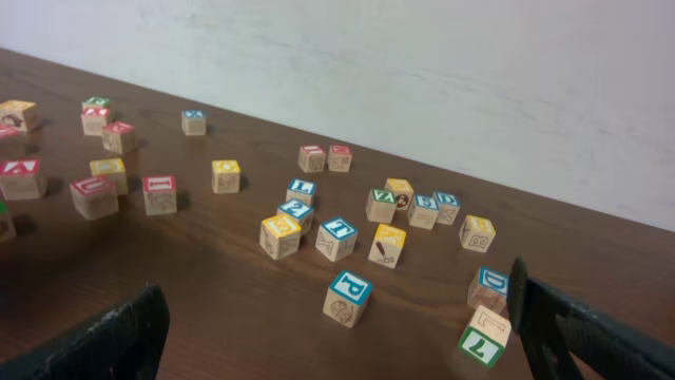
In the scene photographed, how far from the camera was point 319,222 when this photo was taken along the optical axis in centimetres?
41.1

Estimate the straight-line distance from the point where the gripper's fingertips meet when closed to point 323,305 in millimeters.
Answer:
224

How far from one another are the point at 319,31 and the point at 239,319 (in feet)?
1.505

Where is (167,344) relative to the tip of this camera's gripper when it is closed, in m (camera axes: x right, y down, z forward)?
(-0.123, 0.080, 0.155)

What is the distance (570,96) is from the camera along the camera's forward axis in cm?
52.0

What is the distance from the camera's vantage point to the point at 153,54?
63.6cm

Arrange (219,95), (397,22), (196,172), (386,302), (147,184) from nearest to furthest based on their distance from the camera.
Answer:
(386,302) < (147,184) < (196,172) < (397,22) < (219,95)

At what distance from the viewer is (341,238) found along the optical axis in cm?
34.5

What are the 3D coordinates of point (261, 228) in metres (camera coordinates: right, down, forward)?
(-0.074, 0.040, 0.345)

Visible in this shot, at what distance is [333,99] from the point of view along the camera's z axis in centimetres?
60.2

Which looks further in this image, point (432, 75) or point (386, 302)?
point (432, 75)

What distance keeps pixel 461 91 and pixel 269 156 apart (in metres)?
0.324

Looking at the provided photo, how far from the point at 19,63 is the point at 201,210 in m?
0.583

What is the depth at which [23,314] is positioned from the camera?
248 mm

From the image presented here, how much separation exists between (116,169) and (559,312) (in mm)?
412

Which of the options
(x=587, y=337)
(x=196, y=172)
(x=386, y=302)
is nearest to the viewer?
(x=587, y=337)

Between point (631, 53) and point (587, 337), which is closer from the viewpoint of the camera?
point (587, 337)

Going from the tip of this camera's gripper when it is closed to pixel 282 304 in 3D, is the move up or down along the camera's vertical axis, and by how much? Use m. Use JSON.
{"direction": "down", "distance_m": 0.067}

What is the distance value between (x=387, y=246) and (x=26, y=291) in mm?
308

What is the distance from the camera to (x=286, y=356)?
0.260 m

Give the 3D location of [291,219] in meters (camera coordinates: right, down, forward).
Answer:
(-0.044, 0.031, 0.355)

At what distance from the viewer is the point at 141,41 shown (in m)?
0.631

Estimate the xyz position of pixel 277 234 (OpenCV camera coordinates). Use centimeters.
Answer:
(-5.4, 4.5, 33.0)

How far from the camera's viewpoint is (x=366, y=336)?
0.952 feet

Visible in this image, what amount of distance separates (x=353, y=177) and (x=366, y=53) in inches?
8.17

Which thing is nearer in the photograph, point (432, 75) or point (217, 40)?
point (432, 75)

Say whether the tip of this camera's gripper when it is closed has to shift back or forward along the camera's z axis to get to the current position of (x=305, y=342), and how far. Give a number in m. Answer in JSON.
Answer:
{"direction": "forward", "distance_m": 0.179}
